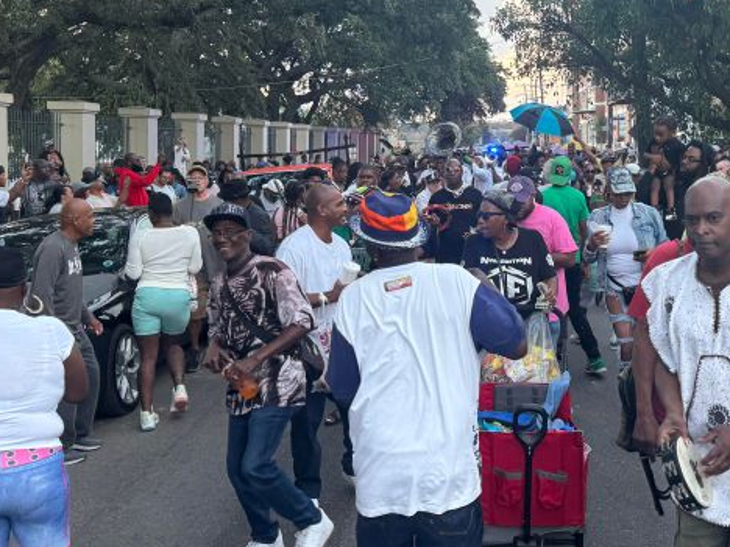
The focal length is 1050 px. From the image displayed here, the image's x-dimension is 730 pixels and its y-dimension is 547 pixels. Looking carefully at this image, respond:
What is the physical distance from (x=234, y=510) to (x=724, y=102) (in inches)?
868

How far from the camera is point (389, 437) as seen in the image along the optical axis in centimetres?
357

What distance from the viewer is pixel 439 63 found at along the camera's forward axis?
33.7 meters

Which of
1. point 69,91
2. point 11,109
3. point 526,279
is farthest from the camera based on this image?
point 69,91

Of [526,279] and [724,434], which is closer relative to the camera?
[724,434]

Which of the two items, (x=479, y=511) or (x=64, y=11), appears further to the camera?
(x=64, y=11)

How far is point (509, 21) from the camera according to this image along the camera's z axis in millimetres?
28155

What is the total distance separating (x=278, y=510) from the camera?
5.27m

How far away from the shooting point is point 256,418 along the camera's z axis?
16.9 ft

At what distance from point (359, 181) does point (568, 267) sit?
16.5ft

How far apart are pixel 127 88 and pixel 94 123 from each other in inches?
222

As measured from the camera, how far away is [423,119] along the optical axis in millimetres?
47094

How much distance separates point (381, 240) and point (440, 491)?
0.87 m

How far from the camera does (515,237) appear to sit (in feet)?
21.4

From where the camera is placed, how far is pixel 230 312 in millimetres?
5293

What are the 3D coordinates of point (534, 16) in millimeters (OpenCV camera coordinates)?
(4574, -6984, 27825)

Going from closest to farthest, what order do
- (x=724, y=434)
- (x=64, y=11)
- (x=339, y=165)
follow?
(x=724, y=434)
(x=339, y=165)
(x=64, y=11)

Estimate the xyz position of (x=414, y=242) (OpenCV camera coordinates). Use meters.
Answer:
(0.17, -0.11, 3.66)

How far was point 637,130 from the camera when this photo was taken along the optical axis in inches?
1138

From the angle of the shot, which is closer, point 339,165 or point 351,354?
point 351,354

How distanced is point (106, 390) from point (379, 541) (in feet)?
17.2

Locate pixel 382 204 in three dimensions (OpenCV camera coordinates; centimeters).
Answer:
(6, -24, 365)

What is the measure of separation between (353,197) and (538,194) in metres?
3.04
